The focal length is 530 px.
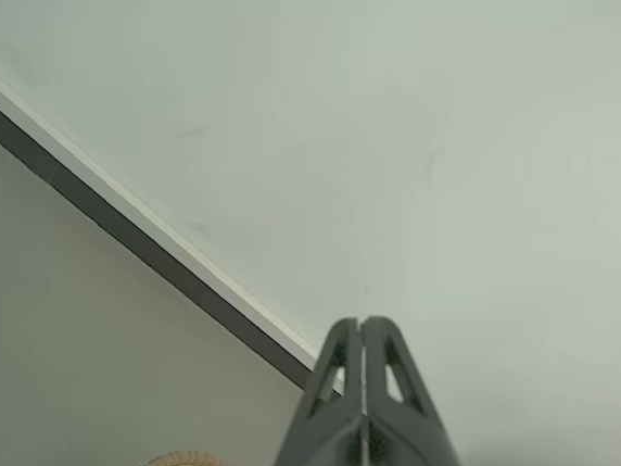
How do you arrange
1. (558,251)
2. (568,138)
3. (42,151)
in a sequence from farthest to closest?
(42,151) → (558,251) → (568,138)

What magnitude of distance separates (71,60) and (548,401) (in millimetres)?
740

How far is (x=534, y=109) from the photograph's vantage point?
1.741 ft

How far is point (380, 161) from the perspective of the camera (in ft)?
1.953

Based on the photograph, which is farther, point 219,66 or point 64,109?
point 64,109

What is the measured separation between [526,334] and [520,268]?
0.102 metres

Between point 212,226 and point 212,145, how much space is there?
0.109 m

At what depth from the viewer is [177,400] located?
63.6 cm

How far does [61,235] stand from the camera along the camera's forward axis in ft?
2.204

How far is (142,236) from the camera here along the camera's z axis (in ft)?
2.347

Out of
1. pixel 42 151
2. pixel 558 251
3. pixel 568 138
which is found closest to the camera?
pixel 568 138

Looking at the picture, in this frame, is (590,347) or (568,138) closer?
(568,138)

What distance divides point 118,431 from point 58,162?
1.113 ft

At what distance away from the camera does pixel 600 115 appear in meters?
0.519

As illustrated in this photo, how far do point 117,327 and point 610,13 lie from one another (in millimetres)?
616

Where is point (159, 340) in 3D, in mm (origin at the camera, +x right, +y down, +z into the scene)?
(-190, 136, 673)

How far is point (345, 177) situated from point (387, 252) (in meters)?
0.108

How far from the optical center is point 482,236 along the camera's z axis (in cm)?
60.9

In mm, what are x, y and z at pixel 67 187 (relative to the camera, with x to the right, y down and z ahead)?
(-305, -56, 700)

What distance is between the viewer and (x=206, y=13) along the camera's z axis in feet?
1.849

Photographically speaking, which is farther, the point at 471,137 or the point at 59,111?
the point at 59,111

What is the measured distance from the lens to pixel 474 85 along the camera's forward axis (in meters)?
0.535

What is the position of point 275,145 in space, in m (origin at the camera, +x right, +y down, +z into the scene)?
(-0.038, -0.098, 0.614)
